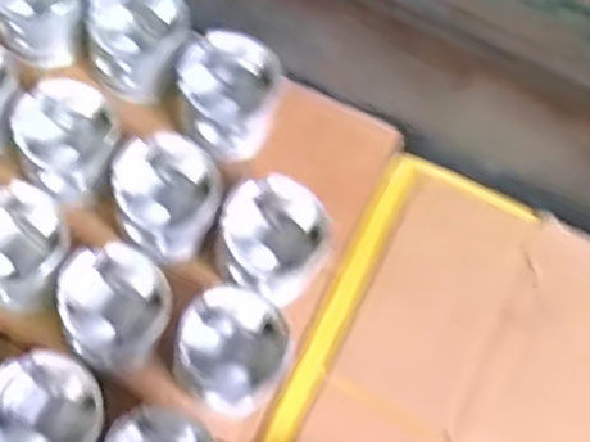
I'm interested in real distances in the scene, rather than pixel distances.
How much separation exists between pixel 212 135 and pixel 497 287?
0.304 meters

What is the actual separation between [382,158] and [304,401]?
0.821 ft

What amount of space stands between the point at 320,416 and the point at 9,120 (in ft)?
1.235

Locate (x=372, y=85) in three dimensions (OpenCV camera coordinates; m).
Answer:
(0.073, -0.132, 0.867)

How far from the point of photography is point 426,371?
803 mm

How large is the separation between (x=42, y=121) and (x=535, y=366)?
1.658 feet

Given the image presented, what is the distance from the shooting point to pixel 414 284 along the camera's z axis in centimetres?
83.0

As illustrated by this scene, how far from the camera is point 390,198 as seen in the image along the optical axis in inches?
33.52

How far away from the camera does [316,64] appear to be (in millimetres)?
868

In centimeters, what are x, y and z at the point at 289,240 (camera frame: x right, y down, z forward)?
(-0.7, 1.8, 76.1)

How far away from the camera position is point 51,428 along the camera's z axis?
69.8cm

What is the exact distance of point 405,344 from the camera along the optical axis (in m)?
0.808

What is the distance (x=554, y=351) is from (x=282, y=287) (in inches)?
10.63

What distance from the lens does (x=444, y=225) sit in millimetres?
858

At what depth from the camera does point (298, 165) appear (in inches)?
32.84

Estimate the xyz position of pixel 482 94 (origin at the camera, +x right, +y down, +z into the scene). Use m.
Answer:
(0.163, -0.111, 0.800)

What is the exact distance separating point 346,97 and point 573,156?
213 millimetres

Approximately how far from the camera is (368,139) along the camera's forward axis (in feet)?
2.830
